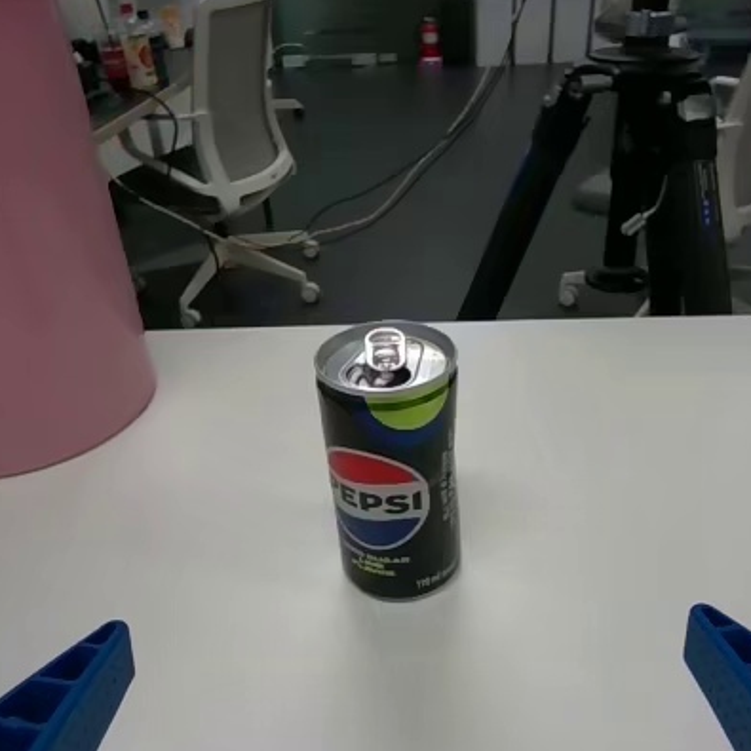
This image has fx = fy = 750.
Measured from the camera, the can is 0.266 m away.
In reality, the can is 0.048 m wide.
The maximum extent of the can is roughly 0.113 m.
